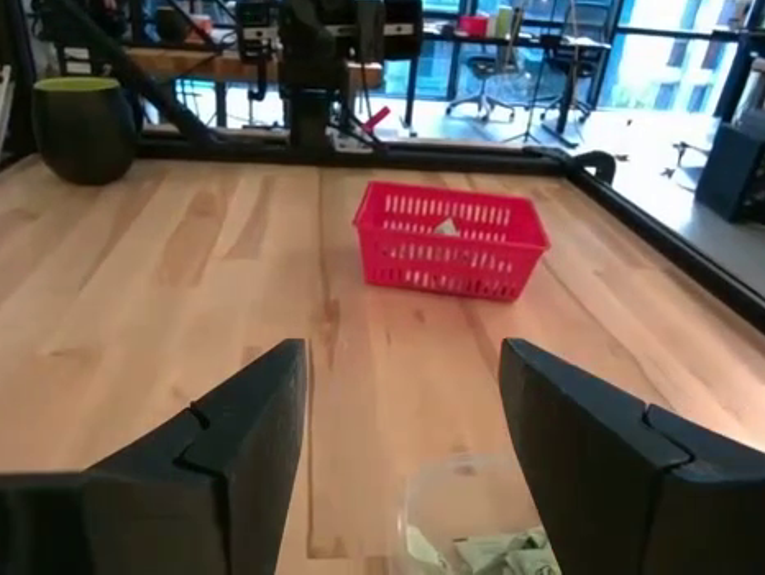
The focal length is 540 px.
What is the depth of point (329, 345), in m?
0.367
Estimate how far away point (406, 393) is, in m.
0.330
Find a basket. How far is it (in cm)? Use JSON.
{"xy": [475, 263], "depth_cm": 41.3}
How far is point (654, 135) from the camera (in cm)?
436.2
